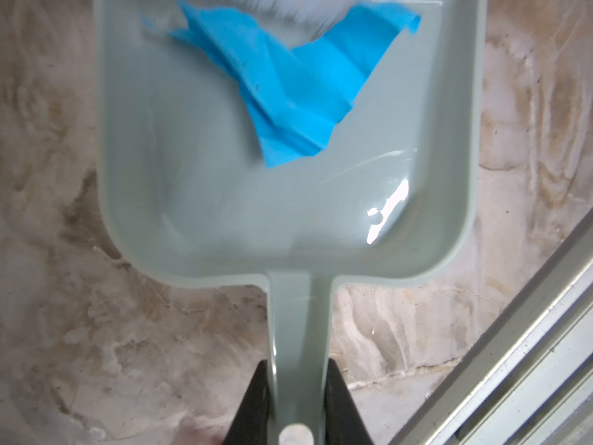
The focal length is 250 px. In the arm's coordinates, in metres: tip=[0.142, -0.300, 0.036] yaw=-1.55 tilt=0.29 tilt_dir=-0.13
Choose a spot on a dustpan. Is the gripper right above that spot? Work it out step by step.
Dustpan: at (250, 215)
Going straight down, the gripper lands at: (291, 379)
Error right in the image ~ -0.016 m
Error up in the image ~ 0.055 m
Image right, in the arm's axes = (cos(yaw), sin(yaw)) = (cos(-1.55), sin(-1.55)) = (0.021, -1.000)
Image up, in the arm's axes = (-sin(yaw), cos(yaw)) = (1.000, 0.021)
Move = error right * image right + error up * image up = -0.016 * (0.021, -1.000) + 0.055 * (1.000, 0.021) = (0.055, 0.017) m
New position = tip + move = (0.142, -0.300) + (0.055, 0.017) = (0.197, -0.283) m
Distance to move = sqrt(0.055**2 + 0.017**2) = 0.058 m
Lined up (within 0.02 m)? 0.058 >= 0.02, so no
